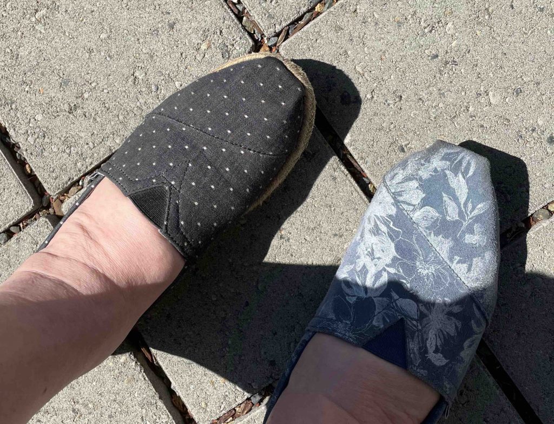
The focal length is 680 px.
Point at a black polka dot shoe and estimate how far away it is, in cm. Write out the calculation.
Position in the image: (213, 148)
Edge pixels: (45, 243), (304, 75)
Apparent size = sqrt((304 - 45)**2 + (243 - 75)**2) = 309 px
Real size ~ 21.0 cm
Distance = focal length * real size / apparent size = 680 * 21.0 / 309 = 46.2 cm
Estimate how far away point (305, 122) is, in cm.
47.4
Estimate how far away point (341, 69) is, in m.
0.493
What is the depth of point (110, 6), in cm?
50.1
